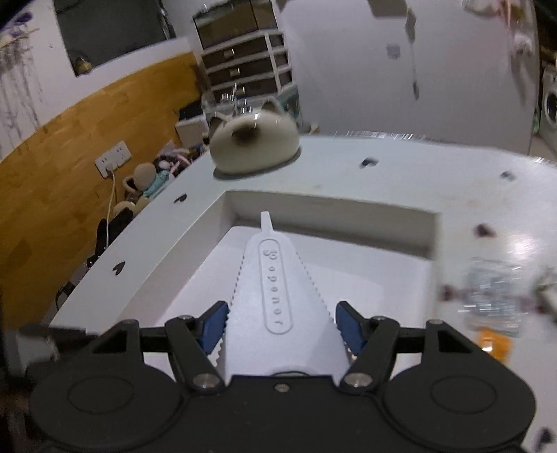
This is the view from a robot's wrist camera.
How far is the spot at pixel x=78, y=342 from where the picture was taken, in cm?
19.4 cm

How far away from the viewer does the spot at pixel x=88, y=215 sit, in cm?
83.6 cm

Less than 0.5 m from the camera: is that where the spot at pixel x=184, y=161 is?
no

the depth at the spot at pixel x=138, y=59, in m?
0.861 m

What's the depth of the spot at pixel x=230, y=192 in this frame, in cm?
34.7 cm

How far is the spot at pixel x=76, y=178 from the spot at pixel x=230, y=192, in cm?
87.5 cm

